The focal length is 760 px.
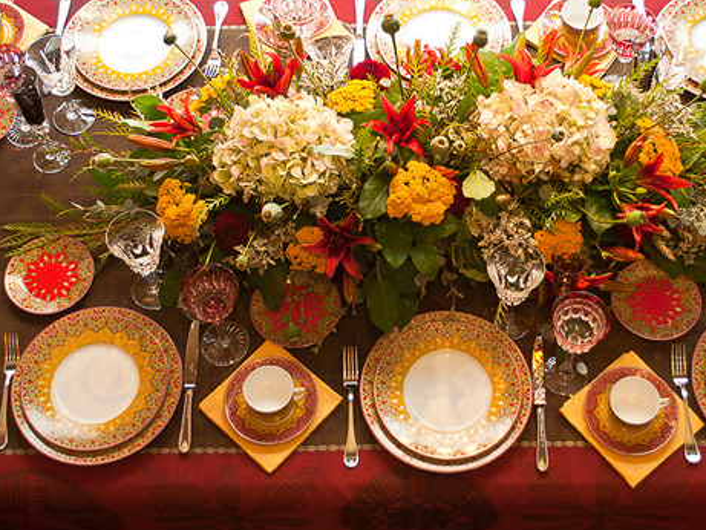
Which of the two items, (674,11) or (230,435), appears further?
(674,11)

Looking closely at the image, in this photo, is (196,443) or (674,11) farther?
(674,11)

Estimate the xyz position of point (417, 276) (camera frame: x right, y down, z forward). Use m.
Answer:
(0.15, 0.03, 1.71)

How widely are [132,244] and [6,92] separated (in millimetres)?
658

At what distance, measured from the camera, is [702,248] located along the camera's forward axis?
68.7 inches

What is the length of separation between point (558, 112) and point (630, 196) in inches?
10.6

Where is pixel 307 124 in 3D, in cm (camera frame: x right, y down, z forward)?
(-9, -28, 156)

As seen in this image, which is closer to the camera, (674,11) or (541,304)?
(541,304)

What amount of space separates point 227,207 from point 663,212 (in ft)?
3.22

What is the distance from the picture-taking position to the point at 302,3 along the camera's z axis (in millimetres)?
2119

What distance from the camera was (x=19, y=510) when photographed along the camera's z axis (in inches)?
66.9

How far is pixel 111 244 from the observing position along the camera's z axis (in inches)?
69.1

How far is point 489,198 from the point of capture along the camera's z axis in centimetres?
165

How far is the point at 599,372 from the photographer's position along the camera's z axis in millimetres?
1696

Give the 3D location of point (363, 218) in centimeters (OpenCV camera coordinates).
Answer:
(2, -10, 162)

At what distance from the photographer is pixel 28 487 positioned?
1.69 m

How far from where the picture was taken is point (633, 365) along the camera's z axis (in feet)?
5.54

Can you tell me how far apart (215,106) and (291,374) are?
0.66 meters

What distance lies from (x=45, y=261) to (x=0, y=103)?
0.51 meters

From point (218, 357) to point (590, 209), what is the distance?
91 cm

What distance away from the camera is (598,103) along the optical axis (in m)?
1.57
